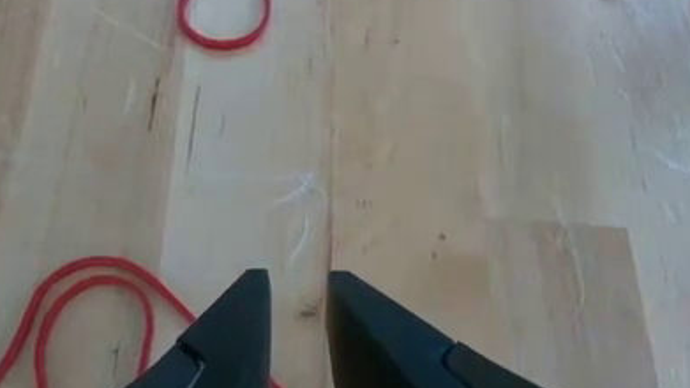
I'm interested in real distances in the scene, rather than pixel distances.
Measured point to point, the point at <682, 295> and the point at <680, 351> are 0.6 inches apart.
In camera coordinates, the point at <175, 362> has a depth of 2.6 inches.
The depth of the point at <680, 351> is 6.7 inches.
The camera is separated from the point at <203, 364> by 2.6 inches.
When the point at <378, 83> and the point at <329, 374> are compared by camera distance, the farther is the point at <378, 83>.
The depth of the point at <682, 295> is 6.9 inches.
